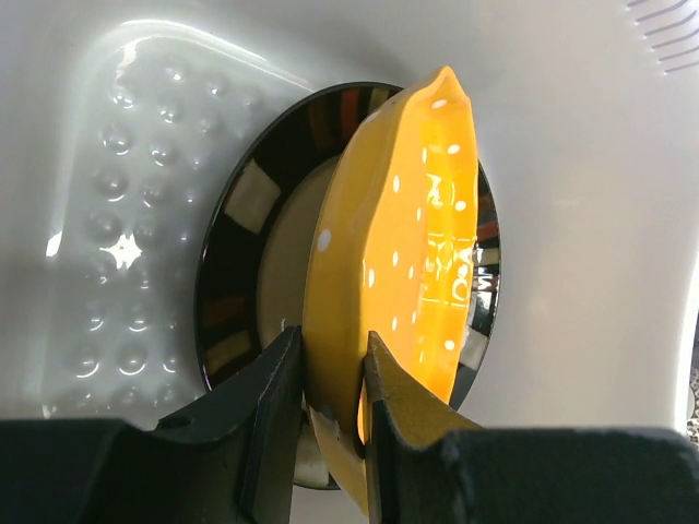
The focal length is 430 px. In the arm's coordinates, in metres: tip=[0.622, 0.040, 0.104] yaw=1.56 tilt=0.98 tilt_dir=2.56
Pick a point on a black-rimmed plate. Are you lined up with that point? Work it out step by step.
Black-rimmed plate: pixel (235, 251)
Going straight down, the gripper lands at: (251, 311)
Offset right in the image ≈ -0.010 m
Offset up in the image ≈ 0.027 m
Image right, in the arm's axes = (cos(yaw), sin(yaw)) = (cos(1.56), sin(1.56)) = (0.011, 1.000)
Image up, in the arm's axes = (-sin(yaw), cos(yaw)) = (-1.000, 0.011)
Move = offset right · image right + offset up · image up = -0.010 · (0.011, 1.000) + 0.027 · (-1.000, 0.011) = (-0.027, -0.010) m
Goal = tip + move = (0.622, 0.040) + (-0.027, -0.010) = (0.595, 0.030) m
Length of the move = √((-0.027)² + (-0.010)²) = 0.029 m
Lined up (within 0.02 m)? 0.029 ≥ 0.02, so no
